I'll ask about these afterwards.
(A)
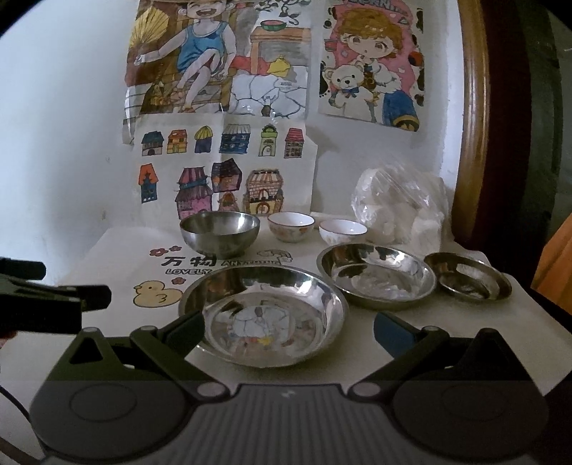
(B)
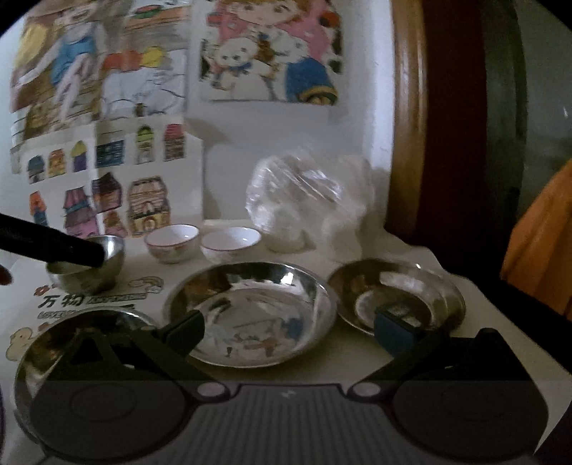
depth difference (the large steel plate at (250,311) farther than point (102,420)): 9 in.
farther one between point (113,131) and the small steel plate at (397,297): Point (113,131).
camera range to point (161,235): 16 in.
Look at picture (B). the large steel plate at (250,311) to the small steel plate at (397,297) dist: 7 in.
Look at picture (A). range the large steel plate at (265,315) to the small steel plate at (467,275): 13 in.
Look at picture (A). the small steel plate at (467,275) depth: 15 in.
